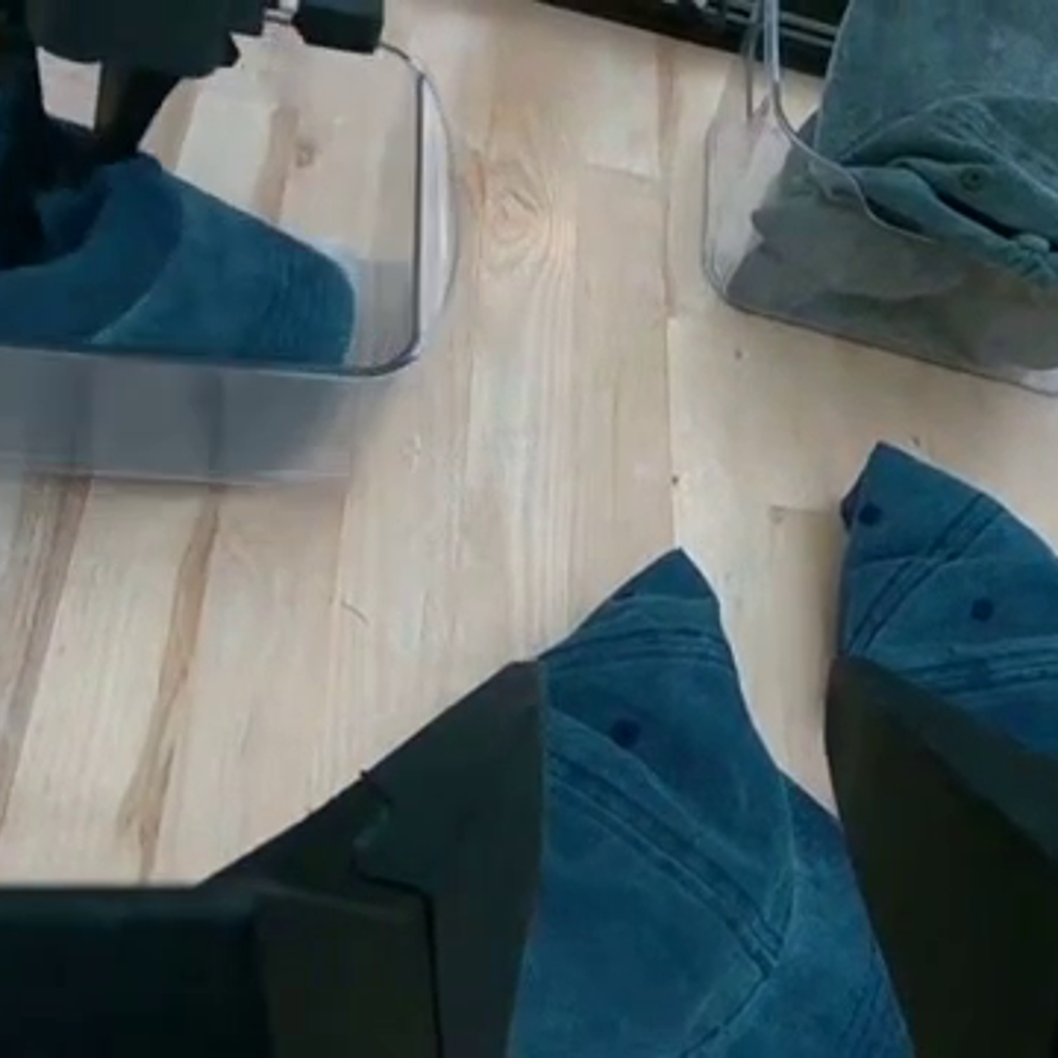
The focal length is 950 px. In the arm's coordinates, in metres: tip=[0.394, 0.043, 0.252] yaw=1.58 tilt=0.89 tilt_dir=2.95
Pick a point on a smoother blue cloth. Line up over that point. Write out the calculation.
Smoother blue cloth: pixel (168, 277)
Spot straight below the gripper: (445, 931)
Gap right in the picture ~ -0.115 m
Gap up in the picture ~ 0.186 m
Picture right, in the arm's axes = (cos(yaw), sin(yaw)) = (cos(1.58), sin(1.58)) = (-0.009, 1.000)
Picture up, in the arm's axes = (-sin(yaw), cos(yaw)) = (-1.000, -0.009)
Move = gap right * picture right + gap up * picture up = -0.115 * (-0.009, 1.000) + 0.186 * (-1.000, -0.009) = (-0.185, -0.117) m
New position = tip + move = (0.394, 0.043) + (-0.185, -0.117) = (0.209, -0.074) m
Distance to move = sqrt((-0.185)**2 + (-0.117)**2) = 0.219 m
Lined up to begin with (within 0.02 m)? 0.219 >= 0.02, so no
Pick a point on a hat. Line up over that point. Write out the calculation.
Hat: pixel (1044, 642)
Spot straight below the gripper: (445, 931)
Gap right in the picture ~ 0.221 m
Gap up in the picture ~ 0.104 m
Picture right, in the arm's axes = (cos(yaw), sin(yaw)) = (cos(1.58), sin(1.58)) = (-0.009, 1.000)
Picture up, in the arm's axes = (-sin(yaw), cos(yaw)) = (-1.000, -0.009)
Move = gap right * picture right + gap up * picture up = 0.221 * (-0.009, 1.000) + 0.104 * (-1.000, -0.009) = (-0.106, 0.220) m
New position = tip + move = (0.394, 0.043) + (-0.106, 0.220) = (0.288, 0.263) m
Distance to move = sqrt((-0.106)**2 + 0.220**2) = 0.244 m
Lined up to begin with (within 0.02 m)? 0.244 >= 0.02, so no
